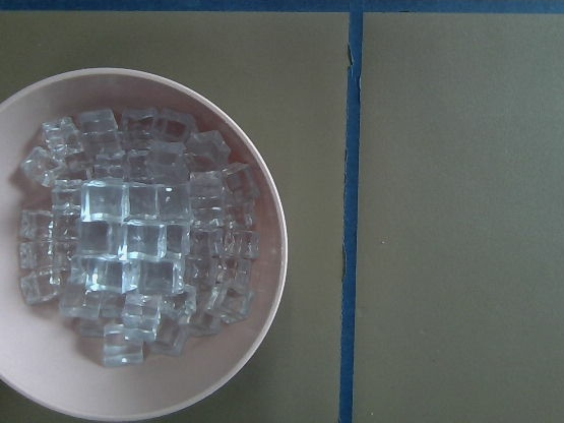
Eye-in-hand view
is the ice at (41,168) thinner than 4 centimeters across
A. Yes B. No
A

